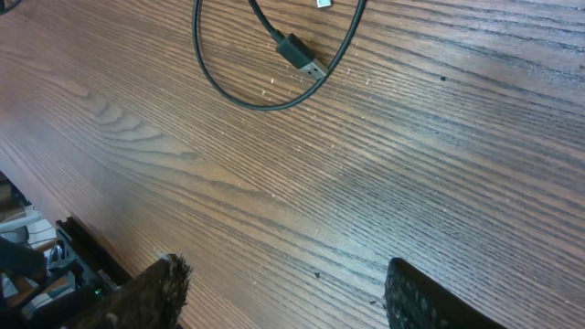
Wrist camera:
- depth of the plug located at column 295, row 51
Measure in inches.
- 6.4 in
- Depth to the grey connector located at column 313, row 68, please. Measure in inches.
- 6.7 in
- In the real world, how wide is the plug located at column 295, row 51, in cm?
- 1.2 cm
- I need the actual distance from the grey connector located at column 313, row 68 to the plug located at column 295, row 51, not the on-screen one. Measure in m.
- 0.015 m
